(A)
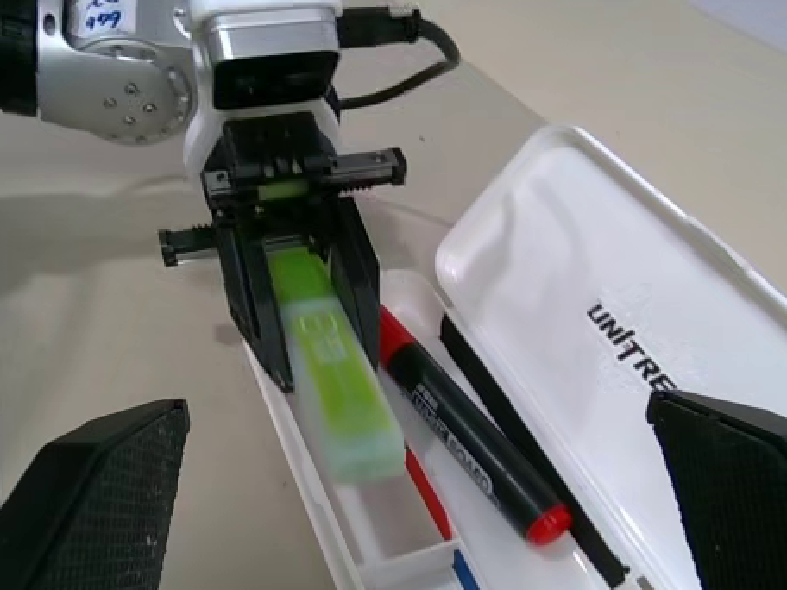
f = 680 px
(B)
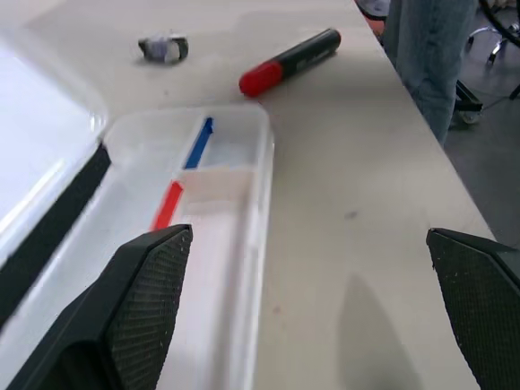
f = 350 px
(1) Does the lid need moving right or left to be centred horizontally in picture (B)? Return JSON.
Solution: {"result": "right"}
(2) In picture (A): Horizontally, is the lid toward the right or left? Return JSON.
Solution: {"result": "right"}
